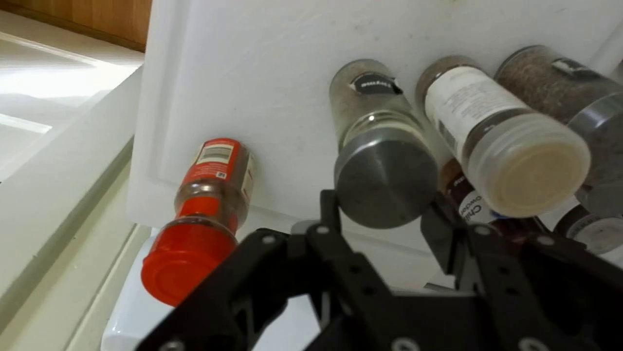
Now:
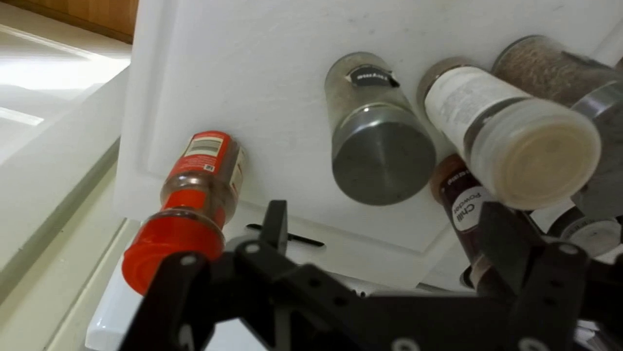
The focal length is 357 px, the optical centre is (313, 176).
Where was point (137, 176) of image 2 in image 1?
[149, 183]
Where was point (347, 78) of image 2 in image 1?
[351, 86]
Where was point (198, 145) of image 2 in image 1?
[209, 153]
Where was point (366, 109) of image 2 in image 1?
[371, 117]
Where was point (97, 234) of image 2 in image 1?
[108, 240]
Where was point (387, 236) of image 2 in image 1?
[395, 237]
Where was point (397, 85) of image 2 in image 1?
[400, 91]
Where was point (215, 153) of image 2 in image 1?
[226, 160]
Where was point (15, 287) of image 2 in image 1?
[31, 293]
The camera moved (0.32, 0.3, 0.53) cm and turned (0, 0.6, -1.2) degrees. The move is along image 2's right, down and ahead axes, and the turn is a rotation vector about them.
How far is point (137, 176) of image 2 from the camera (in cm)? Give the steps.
In image 1: (149, 183)
Lens distortion: small
With the camera's turn undone = (149, 183) rotated by (0, -0.6, 1.2) degrees = (144, 180)
Parallax in x = 144 − 137 = 7 px, too small to triangulate
Depth ≈ 27.0 cm
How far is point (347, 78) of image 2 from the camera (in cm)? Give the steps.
In image 1: (351, 86)
Lens distortion: small
With the camera's turn undone = (351, 86) rotated by (0, -0.6, 1.2) degrees = (349, 87)
Parallax in y = 87 − 78 = 9 px, too small to triangulate
Depth ≈ 18.9 cm
